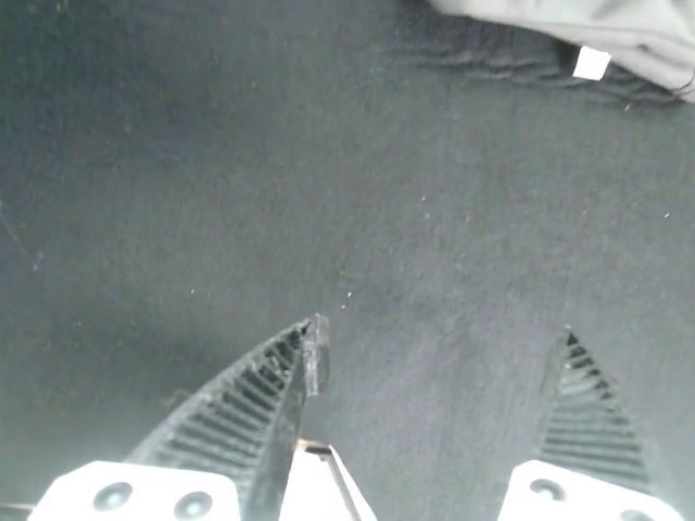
How far is the small white tag located at [589, 64] from where the picture was taken? (Unit: mm) No need to be exact. Answer in JSON.
Answer: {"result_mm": 249}
From this vantage point, how far off is the folded grey shirt located at [586, 24]? (Unit: mm) No need to be exact. Answer in JSON.
Answer: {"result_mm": 228}
From where the camera stands, is the surface at [176, 443] or the surface at [581, 168] closer? Answer in JSON.
Answer: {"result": "surface at [176, 443]"}
Distance of the surface at [474, 55] from the lens? (Unit: mm) No need to be exact. Answer in JSON.
Answer: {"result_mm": 260}
If you stretched a string from the surface at [198, 150] straight to the small white tag located at [589, 64], how long would it be? (Unit: mm) No need to be exact. Answer in JSON.
Answer: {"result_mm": 203}
So how far away from us is the surface at [38, 325] in this picture? (Unit: mm) No need to be exact. Answer in JSON.
Answer: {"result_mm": 259}
How much distance separates the camera from the surface at [54, 401]? (Unit: mm) No need to be exact. Answer in JSON.
Answer: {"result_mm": 262}
